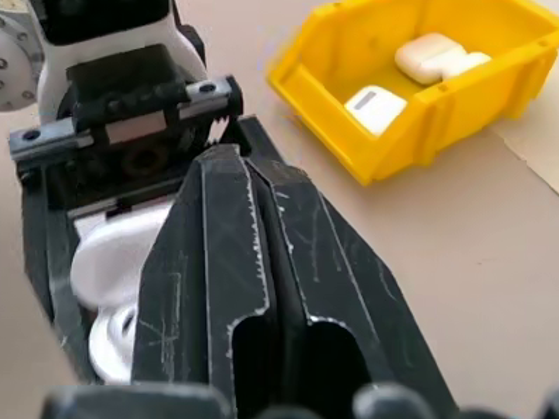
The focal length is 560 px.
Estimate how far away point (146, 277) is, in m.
0.07
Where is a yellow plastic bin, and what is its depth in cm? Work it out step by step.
Pixel: (344, 47)
Edge pixels: (305, 122), (531, 2)
Span in pixels = √((531 - 305)² + (122 - 2)²) = 256 px
Real span ≈ 18.2 cm
Depth = focal length × real span / span in pixels = 560 × 18.2 / 256 = 39.8 cm
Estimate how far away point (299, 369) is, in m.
0.06
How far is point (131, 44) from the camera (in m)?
0.17
